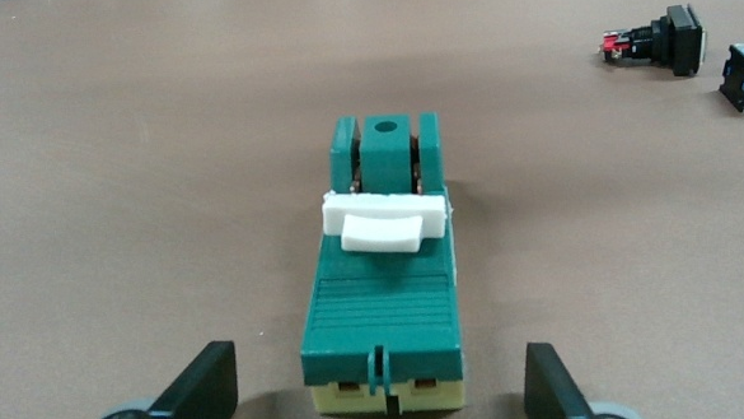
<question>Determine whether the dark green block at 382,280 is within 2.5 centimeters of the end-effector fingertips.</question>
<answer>nope</answer>
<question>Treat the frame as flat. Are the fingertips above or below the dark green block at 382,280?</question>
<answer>below</answer>
